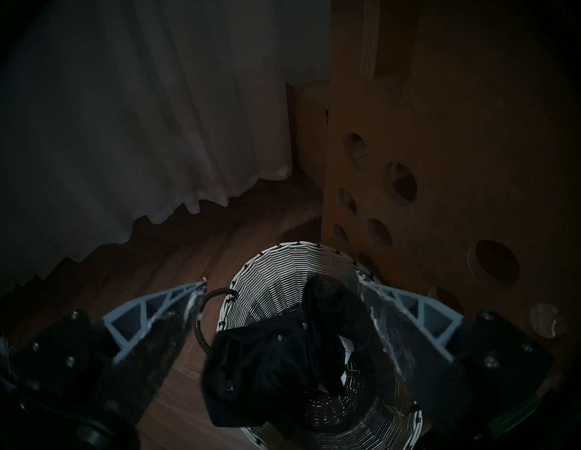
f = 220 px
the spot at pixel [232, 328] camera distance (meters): 0.38
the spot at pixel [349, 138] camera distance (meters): 0.32
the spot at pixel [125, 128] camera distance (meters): 0.70
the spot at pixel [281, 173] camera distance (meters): 1.10
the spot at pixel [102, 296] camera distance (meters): 0.76
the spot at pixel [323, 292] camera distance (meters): 0.49
